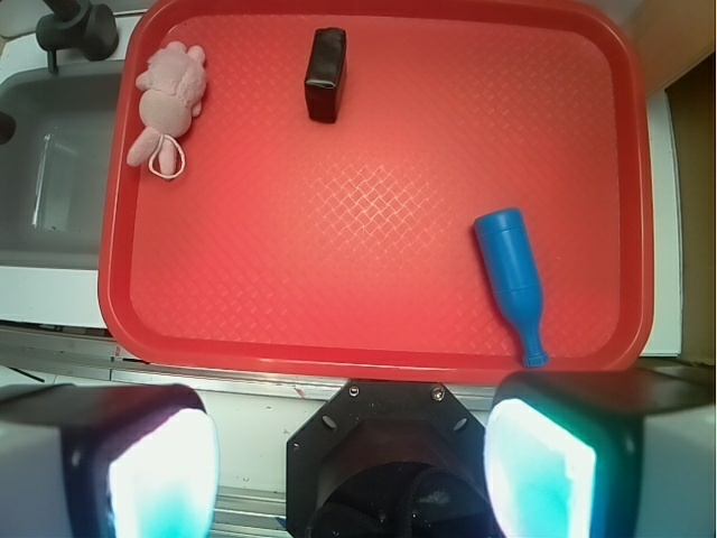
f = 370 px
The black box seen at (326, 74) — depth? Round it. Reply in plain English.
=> Approximately 26 centimeters.
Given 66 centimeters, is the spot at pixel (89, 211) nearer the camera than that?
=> yes
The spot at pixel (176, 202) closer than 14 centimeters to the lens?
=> no
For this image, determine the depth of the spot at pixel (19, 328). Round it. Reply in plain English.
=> Close to 31 centimeters.
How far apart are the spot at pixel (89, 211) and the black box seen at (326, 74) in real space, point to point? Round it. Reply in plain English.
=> It's about 24 centimeters.
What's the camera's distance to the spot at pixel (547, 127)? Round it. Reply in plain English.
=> Its depth is about 30 centimeters.
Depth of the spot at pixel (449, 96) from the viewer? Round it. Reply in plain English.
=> It's roughly 30 centimeters from the lens.
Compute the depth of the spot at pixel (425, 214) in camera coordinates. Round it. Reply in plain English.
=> 30 centimeters from the camera.
